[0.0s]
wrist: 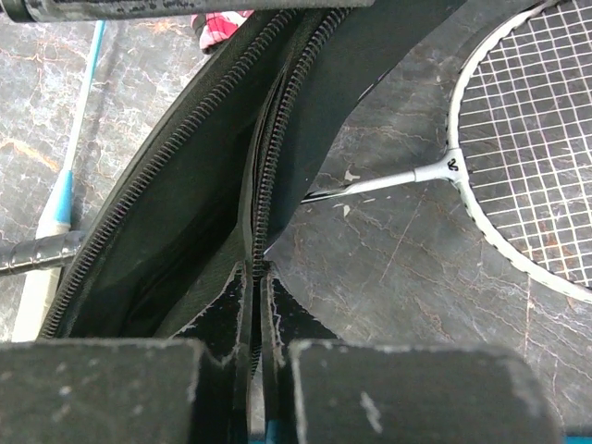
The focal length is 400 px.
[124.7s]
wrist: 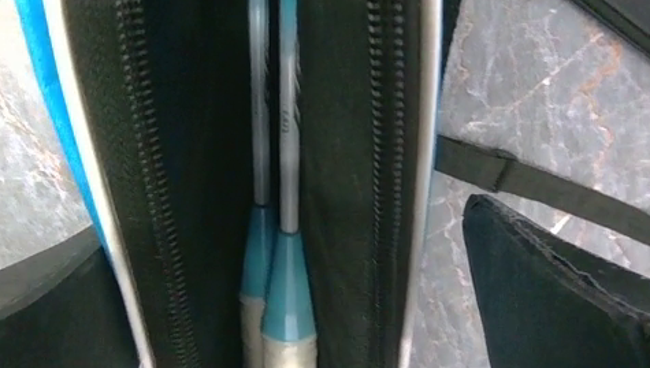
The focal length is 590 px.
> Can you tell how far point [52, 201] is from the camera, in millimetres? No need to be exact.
285 millimeters.
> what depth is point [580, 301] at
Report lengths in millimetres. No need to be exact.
84 millimeters.
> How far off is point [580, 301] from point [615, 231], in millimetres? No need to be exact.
304 millimeters.
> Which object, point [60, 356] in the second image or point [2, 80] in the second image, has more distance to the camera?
Point [2, 80] in the second image.
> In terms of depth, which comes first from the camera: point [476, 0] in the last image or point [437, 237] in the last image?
Point [476, 0] in the last image.
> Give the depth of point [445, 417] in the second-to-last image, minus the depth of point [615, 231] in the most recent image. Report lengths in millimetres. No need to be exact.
-323 millimeters.
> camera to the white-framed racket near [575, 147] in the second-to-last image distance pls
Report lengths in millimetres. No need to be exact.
261 millimeters.
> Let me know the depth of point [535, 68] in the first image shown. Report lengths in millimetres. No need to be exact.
277 millimeters.
